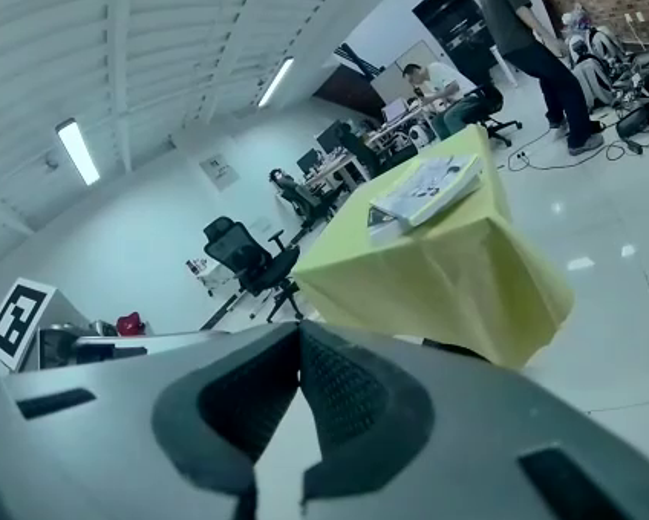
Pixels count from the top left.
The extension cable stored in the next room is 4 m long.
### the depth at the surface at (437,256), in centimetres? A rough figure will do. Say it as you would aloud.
Forty-four centimetres

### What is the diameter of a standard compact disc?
12 cm

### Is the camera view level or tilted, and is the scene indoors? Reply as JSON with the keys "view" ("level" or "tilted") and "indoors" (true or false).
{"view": "tilted", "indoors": true}

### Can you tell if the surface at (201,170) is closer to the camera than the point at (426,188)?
Nope

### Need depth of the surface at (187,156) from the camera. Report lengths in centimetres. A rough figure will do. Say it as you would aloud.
Three hundred twenty-three centimetres

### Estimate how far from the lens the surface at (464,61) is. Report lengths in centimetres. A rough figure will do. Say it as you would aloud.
One hundred sixty-eight centimetres

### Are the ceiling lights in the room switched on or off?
The ceiling lights are switched on.

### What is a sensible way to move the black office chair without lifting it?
Roll it gently on its casters

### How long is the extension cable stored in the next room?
The extension cable is 4 m long.

